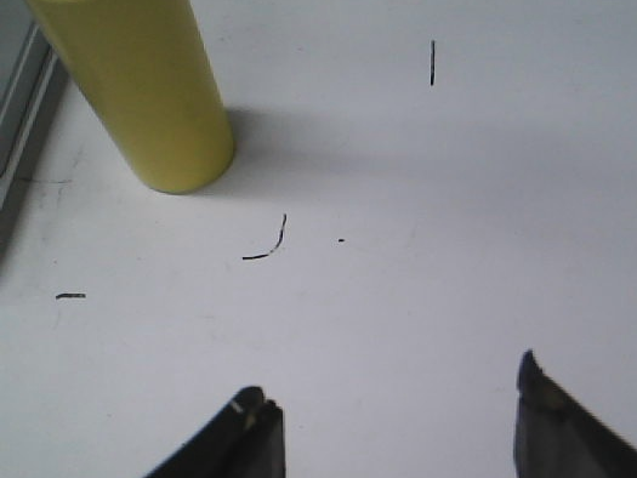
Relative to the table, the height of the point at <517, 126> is 0 cm.
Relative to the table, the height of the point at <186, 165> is 3 cm.
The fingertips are 19 cm off the table.
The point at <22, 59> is 4 cm above the table.
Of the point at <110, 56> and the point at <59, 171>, the point at <110, 56> is higher.
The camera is 31 cm above the table.
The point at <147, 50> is 11 cm above the table.
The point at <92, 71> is 10 cm above the table.
